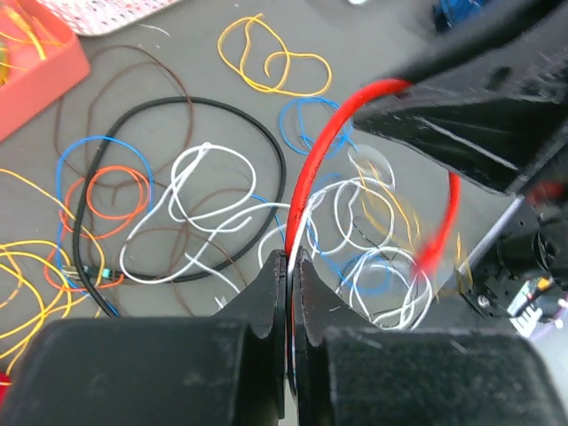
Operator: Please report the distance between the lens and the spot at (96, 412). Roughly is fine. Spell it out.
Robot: three centimetres
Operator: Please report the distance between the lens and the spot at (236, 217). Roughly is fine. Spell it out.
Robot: forty-one centimetres
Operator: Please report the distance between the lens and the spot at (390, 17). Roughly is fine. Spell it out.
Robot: fifty-five centimetres
